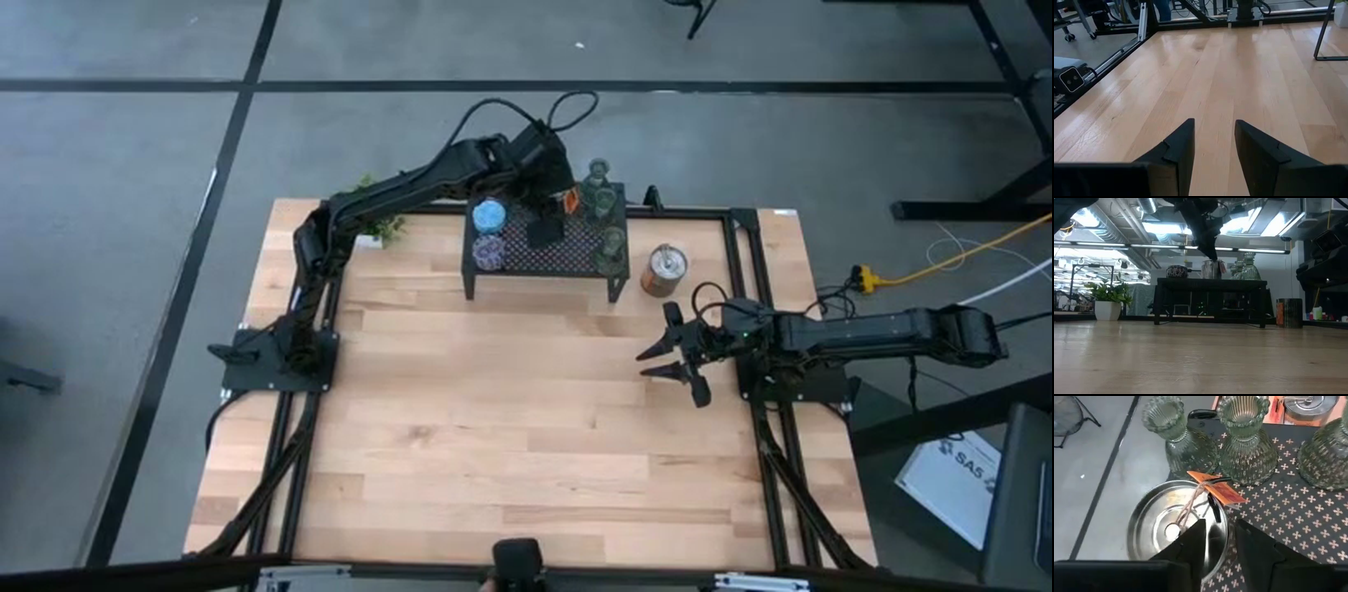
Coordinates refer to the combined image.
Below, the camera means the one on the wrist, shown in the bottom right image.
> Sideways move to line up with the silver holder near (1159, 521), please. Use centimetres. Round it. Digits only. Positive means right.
-4
